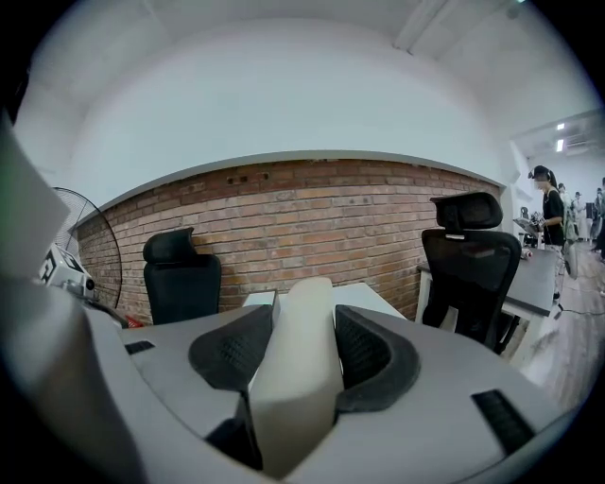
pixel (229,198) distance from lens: 27.7 inches
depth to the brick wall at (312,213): 29.4 inches
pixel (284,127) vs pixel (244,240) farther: Pixel (244,240)
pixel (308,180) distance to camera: 28.9 inches
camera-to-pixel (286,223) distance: 29.1 inches
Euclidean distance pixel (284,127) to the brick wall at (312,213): 17.7 inches
